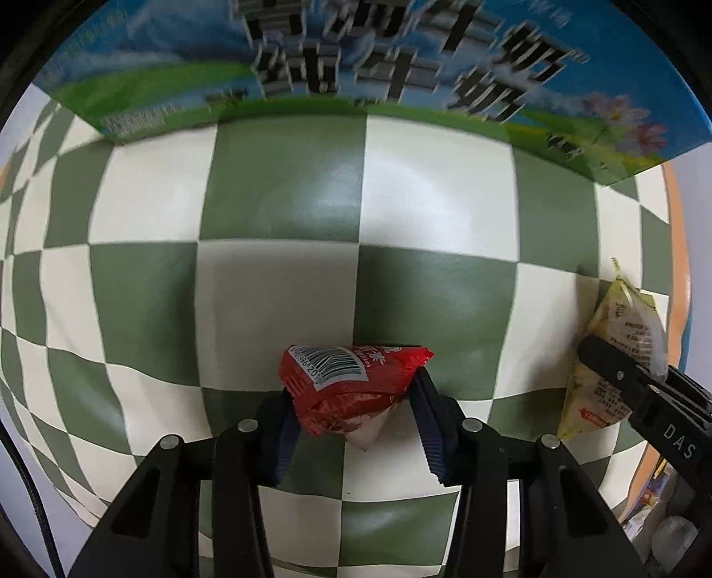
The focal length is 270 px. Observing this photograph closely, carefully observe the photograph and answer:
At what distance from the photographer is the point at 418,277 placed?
14.1 centimetres

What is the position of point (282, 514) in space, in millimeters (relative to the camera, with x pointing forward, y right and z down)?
(144, -54, 152)

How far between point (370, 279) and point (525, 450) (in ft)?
0.351

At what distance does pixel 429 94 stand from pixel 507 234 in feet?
0.295

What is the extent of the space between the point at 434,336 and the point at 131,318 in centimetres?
18.9

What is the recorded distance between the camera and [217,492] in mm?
51

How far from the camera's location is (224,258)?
0.441 ft

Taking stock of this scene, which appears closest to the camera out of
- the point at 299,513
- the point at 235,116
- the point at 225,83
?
the point at 225,83

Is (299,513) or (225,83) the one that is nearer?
(225,83)

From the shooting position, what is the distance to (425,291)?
142 mm

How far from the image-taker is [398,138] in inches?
5.16

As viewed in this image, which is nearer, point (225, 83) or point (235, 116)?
point (225, 83)

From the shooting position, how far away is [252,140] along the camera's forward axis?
5.02 inches

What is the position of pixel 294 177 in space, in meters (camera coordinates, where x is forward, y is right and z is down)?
(0.132, -0.034, -0.064)

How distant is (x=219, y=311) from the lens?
13.8 cm

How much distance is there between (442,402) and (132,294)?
184 mm

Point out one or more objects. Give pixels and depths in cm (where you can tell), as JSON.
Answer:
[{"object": "small red snack packet", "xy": [352, 385]}, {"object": "green-and-white checkered cloth", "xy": [276, 307], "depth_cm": 14.0}, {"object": "yellow bag", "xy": [636, 326]}]

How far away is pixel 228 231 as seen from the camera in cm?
13.3
